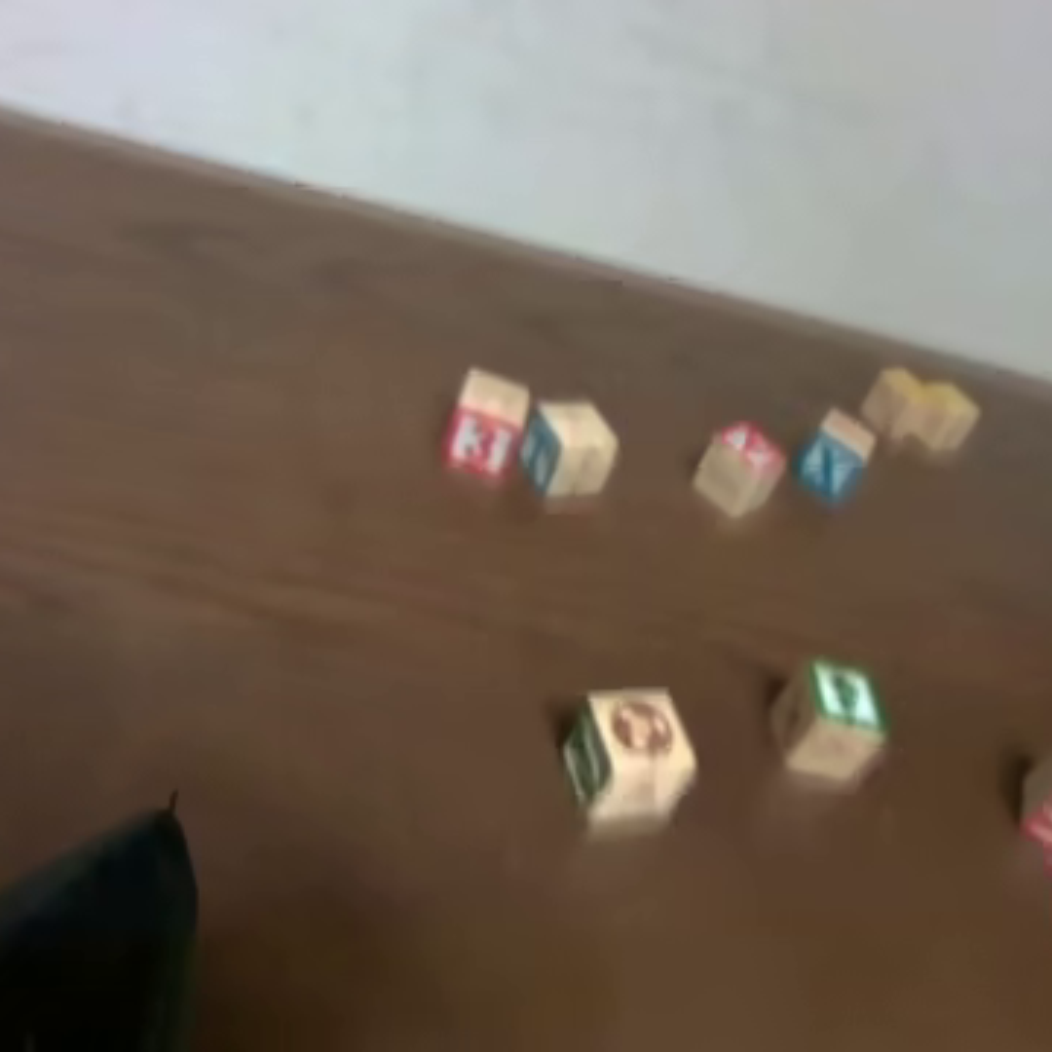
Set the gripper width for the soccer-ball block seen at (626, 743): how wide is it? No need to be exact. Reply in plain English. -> I'd estimate 4 cm.
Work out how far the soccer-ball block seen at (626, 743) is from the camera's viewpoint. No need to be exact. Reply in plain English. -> Estimated at 29 cm.
